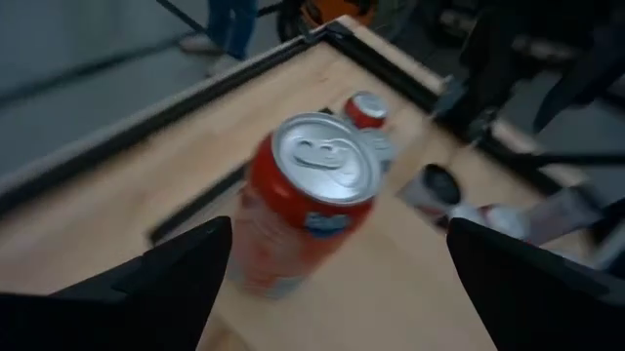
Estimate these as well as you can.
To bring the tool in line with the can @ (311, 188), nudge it left.
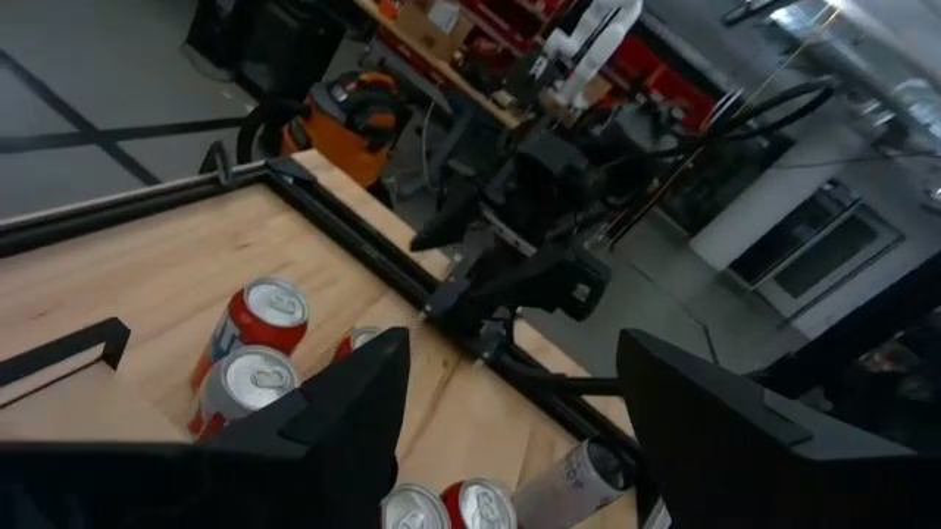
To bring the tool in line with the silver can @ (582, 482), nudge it right.
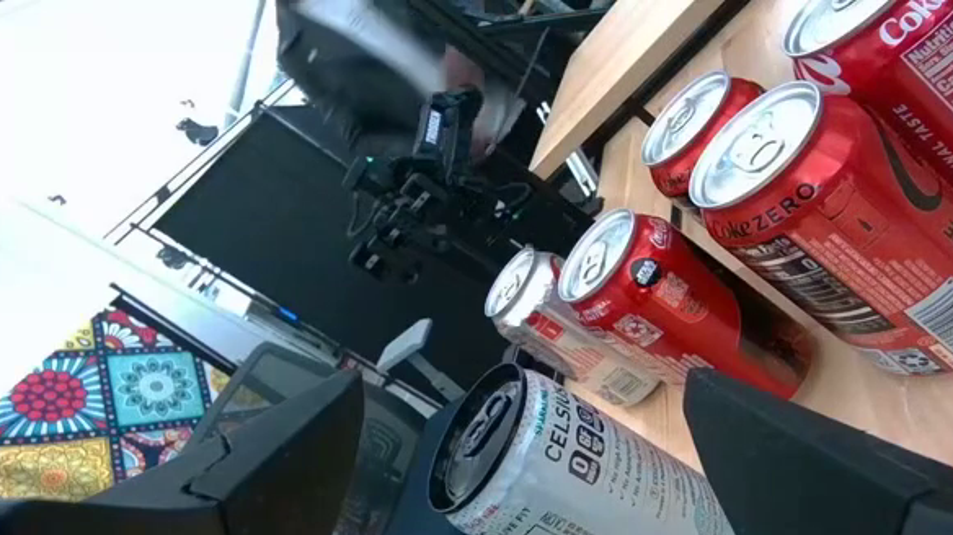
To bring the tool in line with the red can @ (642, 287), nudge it right.
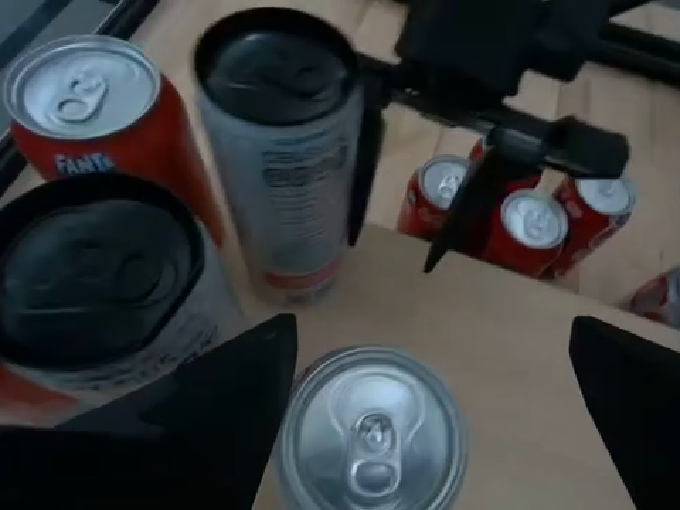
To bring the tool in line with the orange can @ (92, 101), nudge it left.
